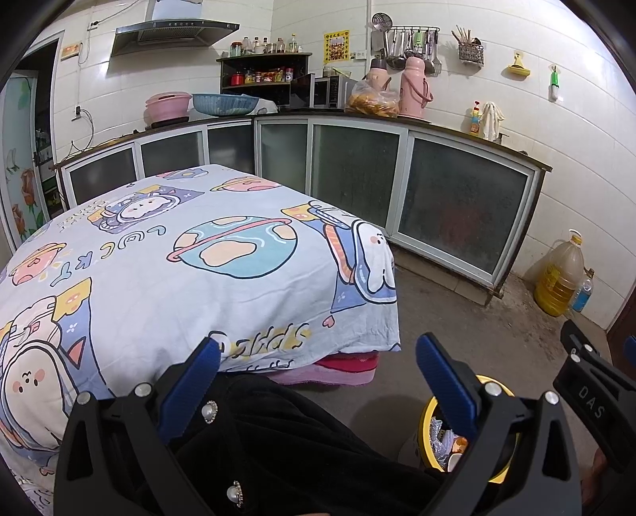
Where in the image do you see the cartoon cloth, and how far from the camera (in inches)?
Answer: [178, 258], 10.7in
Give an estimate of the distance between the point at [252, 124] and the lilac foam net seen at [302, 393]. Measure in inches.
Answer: I can't spot any lilac foam net.
